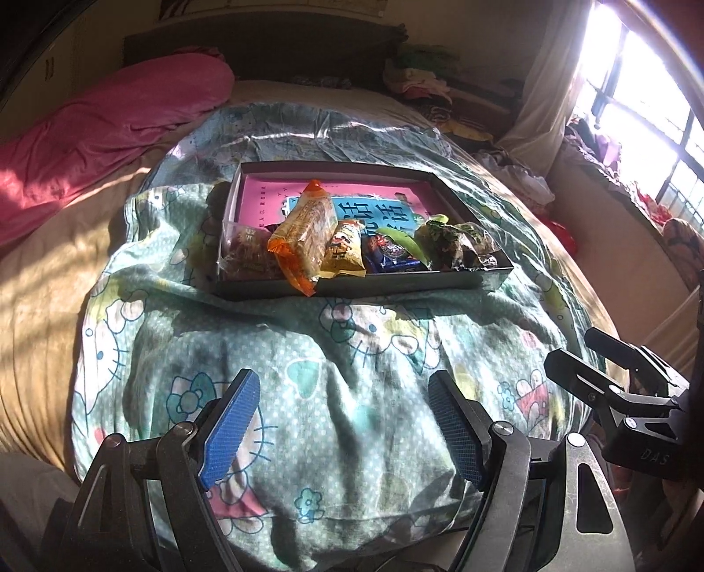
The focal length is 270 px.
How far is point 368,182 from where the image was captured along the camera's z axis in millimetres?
382

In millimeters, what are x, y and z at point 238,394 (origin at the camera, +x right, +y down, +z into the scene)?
(-41, 35, 94)

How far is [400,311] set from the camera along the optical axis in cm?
24.1

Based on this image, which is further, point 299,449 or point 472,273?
point 472,273

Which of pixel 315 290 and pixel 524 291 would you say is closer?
pixel 315 290

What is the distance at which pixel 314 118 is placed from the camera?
537 mm

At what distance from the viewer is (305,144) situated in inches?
18.11

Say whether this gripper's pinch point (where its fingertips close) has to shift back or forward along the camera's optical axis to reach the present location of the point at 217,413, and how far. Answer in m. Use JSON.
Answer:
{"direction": "back", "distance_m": 0.050}

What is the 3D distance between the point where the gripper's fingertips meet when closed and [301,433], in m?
0.069

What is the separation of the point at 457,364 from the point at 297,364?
0.137m

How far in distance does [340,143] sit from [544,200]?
49.32 inches

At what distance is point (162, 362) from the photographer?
0.150 metres

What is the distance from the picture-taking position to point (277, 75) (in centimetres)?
133.0

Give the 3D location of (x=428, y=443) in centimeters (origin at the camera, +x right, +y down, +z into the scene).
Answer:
(6.1, 10.5, 17.5)

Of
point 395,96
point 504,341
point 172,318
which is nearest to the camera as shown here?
point 172,318

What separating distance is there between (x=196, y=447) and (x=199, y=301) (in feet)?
0.497

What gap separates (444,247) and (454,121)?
1.639m

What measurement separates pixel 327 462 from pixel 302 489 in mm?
26

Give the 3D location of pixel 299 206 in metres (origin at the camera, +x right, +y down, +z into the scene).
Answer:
(-0.037, -0.075, 0.202)

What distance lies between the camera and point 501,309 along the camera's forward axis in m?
0.265

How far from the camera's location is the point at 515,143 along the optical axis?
1.292 meters

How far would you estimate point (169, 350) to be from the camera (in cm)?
15.3

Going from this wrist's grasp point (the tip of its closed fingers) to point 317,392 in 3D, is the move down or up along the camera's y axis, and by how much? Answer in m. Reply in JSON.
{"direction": "down", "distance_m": 0.029}

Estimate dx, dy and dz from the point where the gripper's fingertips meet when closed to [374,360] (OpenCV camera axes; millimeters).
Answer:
(21, 10, 73)

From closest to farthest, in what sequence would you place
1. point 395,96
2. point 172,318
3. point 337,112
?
point 172,318
point 337,112
point 395,96

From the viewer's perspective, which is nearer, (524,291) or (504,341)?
(504,341)

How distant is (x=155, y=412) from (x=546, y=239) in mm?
616
